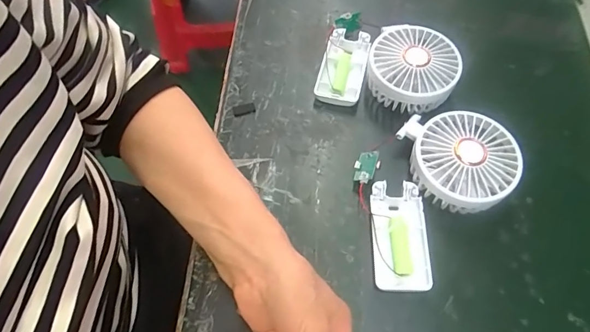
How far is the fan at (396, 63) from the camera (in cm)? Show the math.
Edges: (324, 54), (458, 80)
Real size ≈ 13.7 cm
Size in the image = √((458 − 324)² + (80 − 54)²) = 136 px
Focal length ≈ 420 px
Distance = focal length × real size ÷ size in the image = 420 × 13.7 ÷ 136 = 42.3 cm
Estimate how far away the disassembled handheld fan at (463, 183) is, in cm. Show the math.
Edges: (419, 114), (419, 291)
Real size ≈ 15.3 cm
Size in the image = 291 − 114 = 177 px
Distance = focal length × real size ÷ size in the image = 420 × 15.3 ÷ 177 = 36.3 cm
